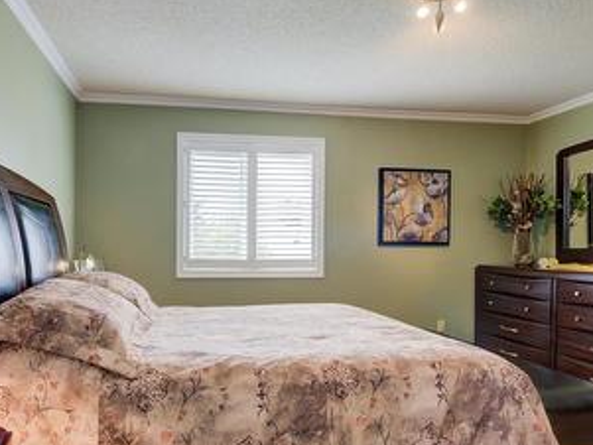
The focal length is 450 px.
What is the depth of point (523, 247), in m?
4.344
